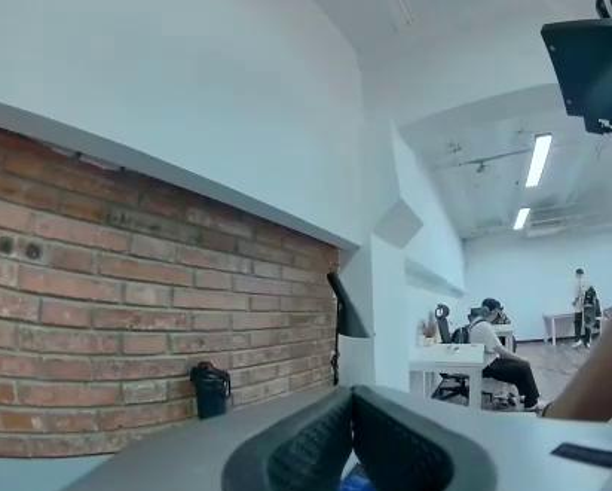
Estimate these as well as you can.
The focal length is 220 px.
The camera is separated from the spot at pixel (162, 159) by 46.9 cm.
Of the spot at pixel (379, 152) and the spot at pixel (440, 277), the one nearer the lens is the spot at pixel (379, 152).
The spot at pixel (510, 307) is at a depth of 396.5 cm.
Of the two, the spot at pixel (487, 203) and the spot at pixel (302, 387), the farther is the spot at pixel (487, 203).
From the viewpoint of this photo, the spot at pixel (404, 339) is 111.5 cm away.
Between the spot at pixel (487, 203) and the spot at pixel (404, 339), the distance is 443.7 cm.
